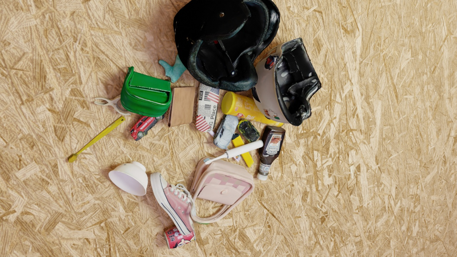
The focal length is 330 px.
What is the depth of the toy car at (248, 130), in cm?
108.4
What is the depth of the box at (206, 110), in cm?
98.9
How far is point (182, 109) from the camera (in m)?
0.930
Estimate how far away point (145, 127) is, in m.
0.903
